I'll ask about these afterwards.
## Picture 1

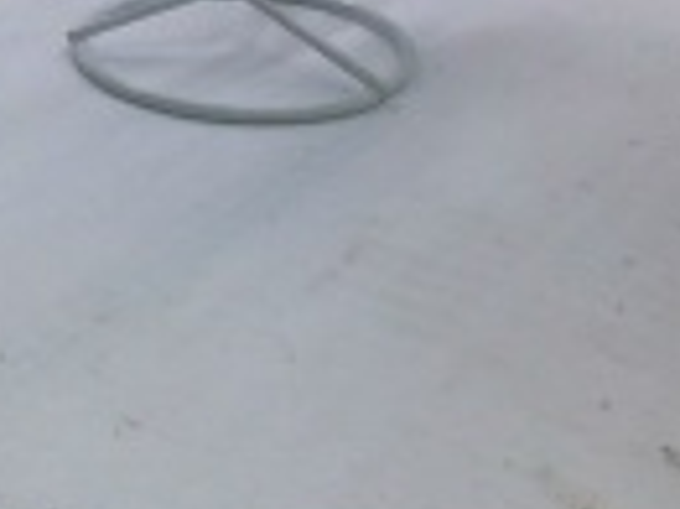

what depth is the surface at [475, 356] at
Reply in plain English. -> The scene depth at the surface at [475, 356] is 0.296 m.
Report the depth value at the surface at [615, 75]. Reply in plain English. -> As far as I can tell, the surface at [615, 75] is 0.466 m from the camera.
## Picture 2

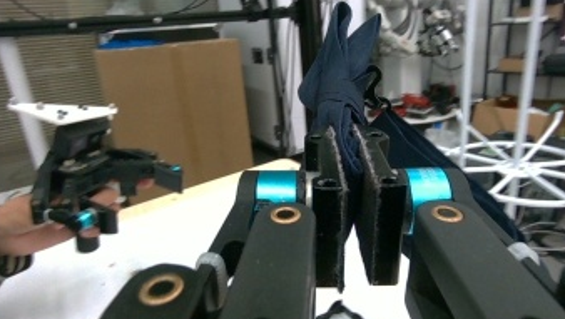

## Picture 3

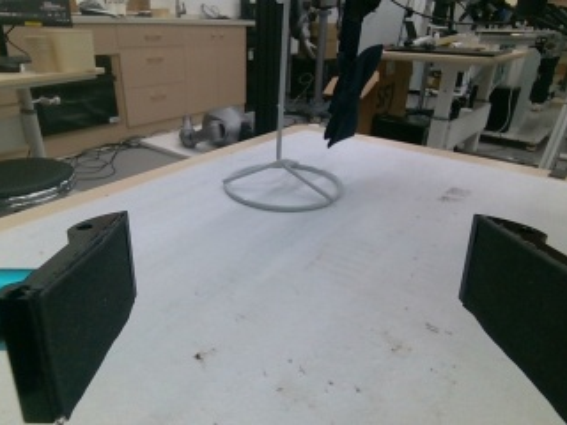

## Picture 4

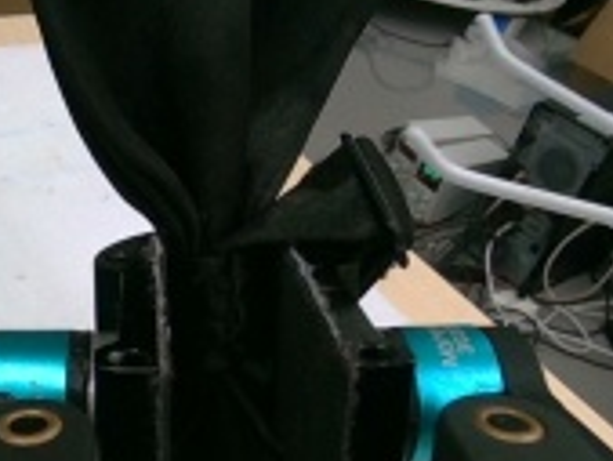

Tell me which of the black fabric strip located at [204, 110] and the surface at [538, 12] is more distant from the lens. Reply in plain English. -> Between the black fabric strip located at [204, 110] and the surface at [538, 12], the one lying at greater depth is the surface at [538, 12].
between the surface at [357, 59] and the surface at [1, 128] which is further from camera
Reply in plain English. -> Of the surface at [357, 59] and the surface at [1, 128], the camera is farther from the surface at [357, 59].
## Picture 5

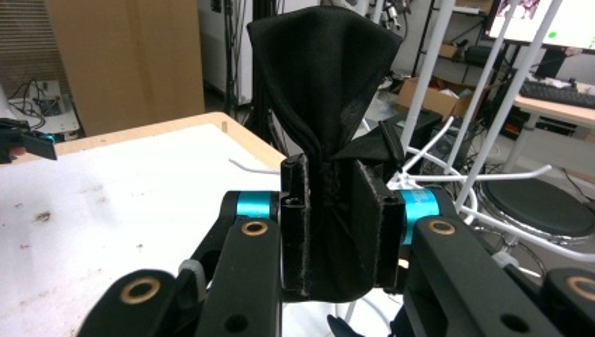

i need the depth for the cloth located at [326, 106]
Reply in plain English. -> The camera is separated from the cloth located at [326, 106] by 0.095 m.
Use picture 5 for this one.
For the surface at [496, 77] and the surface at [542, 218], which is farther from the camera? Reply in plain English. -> Measured from the camera, the farther of the surface at [496, 77] and the surface at [542, 218] is the surface at [496, 77].
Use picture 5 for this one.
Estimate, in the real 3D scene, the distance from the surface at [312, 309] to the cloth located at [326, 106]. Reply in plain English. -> The estimated distance from the cloth located at [326, 106] to the surface at [312, 309] is 0.301 m.
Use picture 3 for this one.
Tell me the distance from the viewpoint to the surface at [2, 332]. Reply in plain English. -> The surface at [2, 332] appears at a camera distance of 0.059 m.
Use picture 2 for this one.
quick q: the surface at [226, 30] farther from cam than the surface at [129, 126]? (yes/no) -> Yes
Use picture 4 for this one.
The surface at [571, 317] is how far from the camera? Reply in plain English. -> The z-distance from the camera to the surface at [571, 317] is 1.720 m.
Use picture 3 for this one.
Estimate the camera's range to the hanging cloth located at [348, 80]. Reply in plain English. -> The hanging cloth located at [348, 80] has a depth from the camera of 0.429 m.
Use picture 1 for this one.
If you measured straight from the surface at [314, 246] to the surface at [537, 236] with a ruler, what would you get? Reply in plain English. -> In the real scene, the surface at [314, 246] and the surface at [537, 236] are separated by 0.068 m, point to point.
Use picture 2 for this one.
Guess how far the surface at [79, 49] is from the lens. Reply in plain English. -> The camera's distance to the surface at [79, 49] comes out to 2.508 m.
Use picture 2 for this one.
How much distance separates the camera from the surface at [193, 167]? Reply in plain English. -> Looking through the camera, the surface at [193, 167] is about 2.169 m away.
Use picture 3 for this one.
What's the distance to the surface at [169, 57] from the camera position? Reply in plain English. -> The camera sees the surface at [169, 57] at a depth of 2.814 m.
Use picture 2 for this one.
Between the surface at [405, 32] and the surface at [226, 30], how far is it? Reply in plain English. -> The surface at [405, 32] lies at a distance from the surface at [226, 30] of about 1.395 m.
